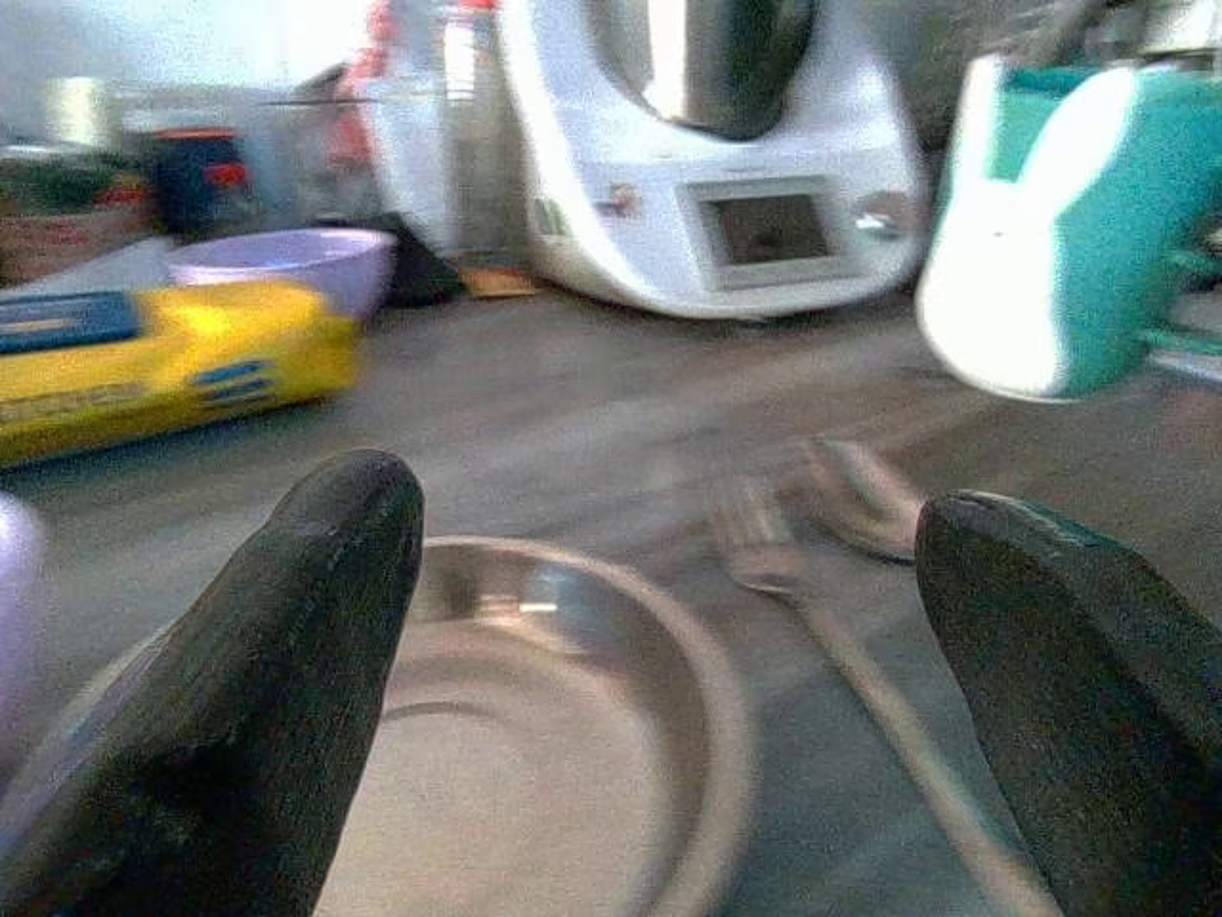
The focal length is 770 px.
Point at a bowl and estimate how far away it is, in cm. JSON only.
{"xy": [346, 266], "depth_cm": 49.4}
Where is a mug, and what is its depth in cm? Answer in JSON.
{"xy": [1083, 182], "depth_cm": 20.2}
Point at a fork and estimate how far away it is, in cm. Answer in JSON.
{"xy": [760, 554], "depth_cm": 27.9}
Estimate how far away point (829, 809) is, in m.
0.18
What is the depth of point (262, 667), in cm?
6.0
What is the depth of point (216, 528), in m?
0.30
